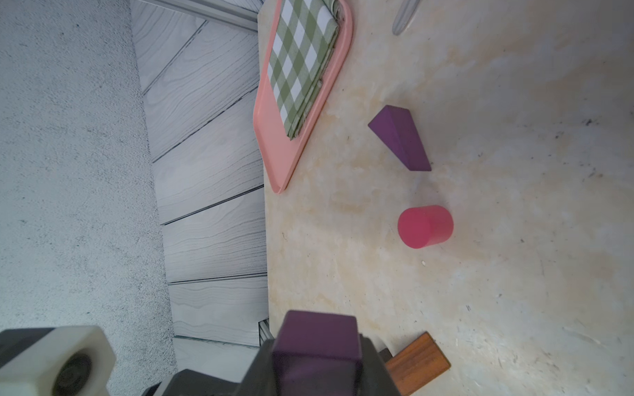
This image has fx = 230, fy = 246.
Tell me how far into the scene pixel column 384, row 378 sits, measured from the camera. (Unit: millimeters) 68 mm
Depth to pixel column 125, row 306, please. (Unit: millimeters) 501 mm
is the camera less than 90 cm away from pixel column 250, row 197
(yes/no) yes
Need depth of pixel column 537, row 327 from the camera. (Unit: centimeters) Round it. 14 cm
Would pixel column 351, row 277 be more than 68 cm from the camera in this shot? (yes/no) no
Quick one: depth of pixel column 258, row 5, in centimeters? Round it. 52 cm
